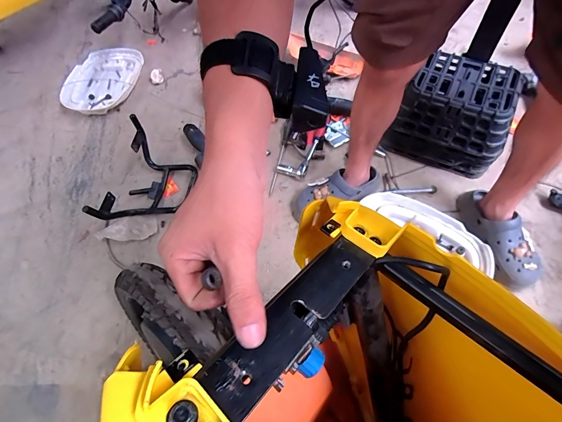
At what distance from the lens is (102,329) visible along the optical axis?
78.0 centimetres

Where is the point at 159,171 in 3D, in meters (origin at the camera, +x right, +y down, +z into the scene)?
(-0.392, -0.127, 1.004)

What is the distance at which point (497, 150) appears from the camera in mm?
814

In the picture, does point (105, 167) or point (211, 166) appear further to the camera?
point (105, 167)

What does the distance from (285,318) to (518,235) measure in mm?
777

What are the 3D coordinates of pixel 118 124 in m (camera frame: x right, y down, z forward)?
(-0.588, -0.313, 1.122)

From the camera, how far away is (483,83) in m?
0.813

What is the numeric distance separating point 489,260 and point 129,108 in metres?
1.257

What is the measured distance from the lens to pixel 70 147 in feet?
3.609

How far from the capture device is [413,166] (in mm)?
946

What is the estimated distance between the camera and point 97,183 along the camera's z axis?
3.285 ft

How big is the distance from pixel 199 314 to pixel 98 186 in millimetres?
773

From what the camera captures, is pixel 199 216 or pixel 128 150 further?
pixel 128 150

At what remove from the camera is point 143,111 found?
3.845 ft

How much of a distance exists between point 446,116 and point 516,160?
8.17 inches

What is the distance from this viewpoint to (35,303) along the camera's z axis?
81.6 centimetres

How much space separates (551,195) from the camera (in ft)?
2.732

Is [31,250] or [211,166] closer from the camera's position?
[211,166]

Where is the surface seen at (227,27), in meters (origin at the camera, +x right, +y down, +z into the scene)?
(-0.039, -0.136, 0.230)

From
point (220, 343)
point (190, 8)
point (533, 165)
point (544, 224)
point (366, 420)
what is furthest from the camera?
point (190, 8)

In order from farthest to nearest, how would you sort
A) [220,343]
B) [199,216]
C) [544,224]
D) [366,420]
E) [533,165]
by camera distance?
[544,224] → [533,165] → [366,420] → [220,343] → [199,216]

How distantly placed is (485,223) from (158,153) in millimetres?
988

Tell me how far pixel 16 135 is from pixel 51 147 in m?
0.160
